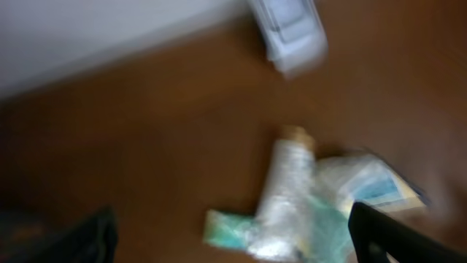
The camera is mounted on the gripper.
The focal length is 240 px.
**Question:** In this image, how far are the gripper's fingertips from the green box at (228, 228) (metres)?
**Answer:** about 0.326 metres

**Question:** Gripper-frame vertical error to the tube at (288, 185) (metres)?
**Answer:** 0.173 metres down

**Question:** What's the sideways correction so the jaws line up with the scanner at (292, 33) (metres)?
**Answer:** 0.095 metres right

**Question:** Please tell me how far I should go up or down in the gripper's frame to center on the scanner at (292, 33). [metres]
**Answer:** 0.047 metres up

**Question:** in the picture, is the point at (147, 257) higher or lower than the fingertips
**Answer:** lower

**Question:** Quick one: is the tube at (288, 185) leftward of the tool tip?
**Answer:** no

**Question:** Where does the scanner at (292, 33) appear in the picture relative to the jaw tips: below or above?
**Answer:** above

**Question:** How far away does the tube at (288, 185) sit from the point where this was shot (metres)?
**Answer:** about 0.381 metres

